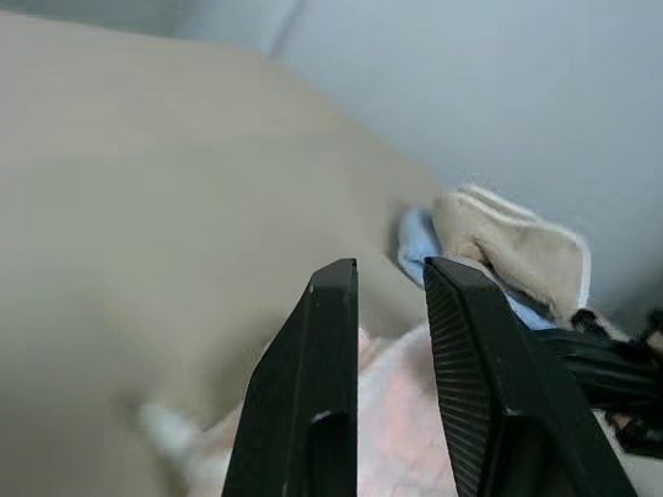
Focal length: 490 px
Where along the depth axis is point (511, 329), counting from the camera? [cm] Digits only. 6.9
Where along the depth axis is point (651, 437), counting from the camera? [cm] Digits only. 20.0
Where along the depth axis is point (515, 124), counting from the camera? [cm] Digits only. 81.0
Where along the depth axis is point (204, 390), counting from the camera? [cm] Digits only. 21.5
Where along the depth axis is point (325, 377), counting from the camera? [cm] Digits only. 6.3
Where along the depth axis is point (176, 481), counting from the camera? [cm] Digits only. 17.8
